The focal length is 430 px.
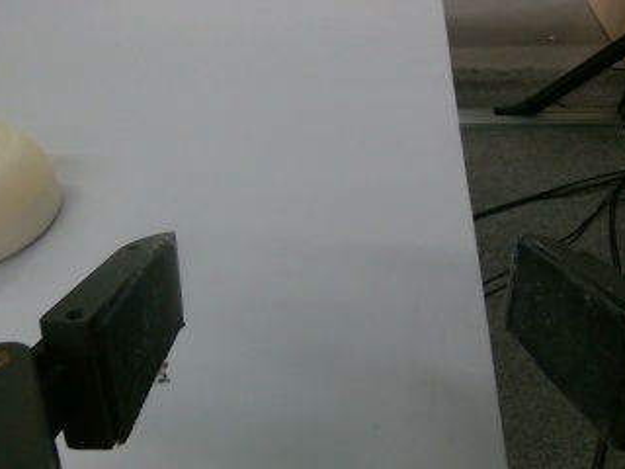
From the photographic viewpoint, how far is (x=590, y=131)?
1.108 metres

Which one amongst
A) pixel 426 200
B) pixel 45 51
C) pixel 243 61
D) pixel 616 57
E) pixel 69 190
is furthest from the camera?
pixel 616 57

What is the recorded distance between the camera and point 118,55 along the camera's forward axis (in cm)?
30.2

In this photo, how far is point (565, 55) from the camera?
132.6cm

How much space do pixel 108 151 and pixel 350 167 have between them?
5.04 inches

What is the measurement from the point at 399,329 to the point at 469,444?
0.117ft

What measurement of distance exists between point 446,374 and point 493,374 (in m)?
0.013

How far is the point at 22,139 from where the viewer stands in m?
0.179

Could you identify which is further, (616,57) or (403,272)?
(616,57)

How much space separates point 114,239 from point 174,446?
0.091 m

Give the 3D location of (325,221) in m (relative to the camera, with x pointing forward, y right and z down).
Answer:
(0.163, 0.005, -0.005)

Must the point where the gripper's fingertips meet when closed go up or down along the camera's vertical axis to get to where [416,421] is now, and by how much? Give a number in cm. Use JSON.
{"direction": "down", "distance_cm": 4.3}

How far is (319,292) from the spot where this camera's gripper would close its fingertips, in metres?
0.032

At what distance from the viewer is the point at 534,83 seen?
1274mm

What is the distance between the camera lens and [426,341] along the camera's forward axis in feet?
0.412

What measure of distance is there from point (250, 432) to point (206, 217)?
8.8 centimetres

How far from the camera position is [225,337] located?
0.444ft

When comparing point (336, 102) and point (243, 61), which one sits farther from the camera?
point (243, 61)

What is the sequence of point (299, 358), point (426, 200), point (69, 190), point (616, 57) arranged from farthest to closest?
1. point (616, 57)
2. point (69, 190)
3. point (426, 200)
4. point (299, 358)

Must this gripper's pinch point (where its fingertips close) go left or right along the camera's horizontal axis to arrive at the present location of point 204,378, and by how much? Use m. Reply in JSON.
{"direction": "left", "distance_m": 0.041}

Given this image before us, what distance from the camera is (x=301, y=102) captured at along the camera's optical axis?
0.731 ft

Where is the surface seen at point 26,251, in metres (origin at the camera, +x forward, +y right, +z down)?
(0.176, -0.120, 0.007)

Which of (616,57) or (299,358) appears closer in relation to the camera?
(299,358)

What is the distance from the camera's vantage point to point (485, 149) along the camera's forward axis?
1.123 m

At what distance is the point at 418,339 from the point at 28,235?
0.159 metres

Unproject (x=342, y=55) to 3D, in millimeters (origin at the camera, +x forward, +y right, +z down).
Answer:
(252, 18, -106)

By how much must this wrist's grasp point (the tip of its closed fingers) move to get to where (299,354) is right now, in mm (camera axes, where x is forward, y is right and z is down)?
(15, -12, 30)
